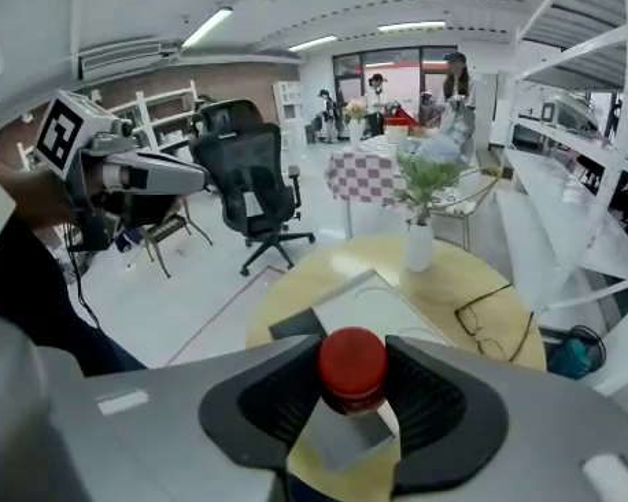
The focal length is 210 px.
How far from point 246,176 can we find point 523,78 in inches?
95.20

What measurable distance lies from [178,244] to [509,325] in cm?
276.0

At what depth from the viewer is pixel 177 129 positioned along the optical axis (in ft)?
10.849

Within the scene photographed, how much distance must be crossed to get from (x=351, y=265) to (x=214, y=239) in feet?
6.675

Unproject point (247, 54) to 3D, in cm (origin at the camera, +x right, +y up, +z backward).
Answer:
(-171.8, 431.6, -350.9)

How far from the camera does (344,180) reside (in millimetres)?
1411

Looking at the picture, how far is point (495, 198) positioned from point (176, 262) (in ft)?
11.918

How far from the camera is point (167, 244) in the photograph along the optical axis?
7.582 ft

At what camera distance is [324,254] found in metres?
0.577

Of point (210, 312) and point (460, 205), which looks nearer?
point (460, 205)

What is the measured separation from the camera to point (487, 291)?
0.353 meters

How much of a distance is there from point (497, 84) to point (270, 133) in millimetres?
4963

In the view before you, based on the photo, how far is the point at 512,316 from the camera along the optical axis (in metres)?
0.293

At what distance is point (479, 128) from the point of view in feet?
10.323

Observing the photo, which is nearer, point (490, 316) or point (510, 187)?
point (490, 316)

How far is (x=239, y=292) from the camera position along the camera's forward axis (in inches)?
60.00

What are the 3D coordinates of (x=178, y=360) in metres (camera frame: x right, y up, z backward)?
(-0.865, -0.683, -1.163)

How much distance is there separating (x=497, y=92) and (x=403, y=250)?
16.830 feet

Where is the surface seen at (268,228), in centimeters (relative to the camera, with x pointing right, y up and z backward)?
(-31.1, 14.9, -139.7)

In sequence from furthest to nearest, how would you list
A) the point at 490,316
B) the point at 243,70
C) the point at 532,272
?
the point at 243,70, the point at 532,272, the point at 490,316

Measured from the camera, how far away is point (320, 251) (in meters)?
0.589

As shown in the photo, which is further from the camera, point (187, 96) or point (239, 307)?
point (187, 96)

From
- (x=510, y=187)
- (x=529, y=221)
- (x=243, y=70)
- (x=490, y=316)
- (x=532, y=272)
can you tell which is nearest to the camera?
(x=490, y=316)
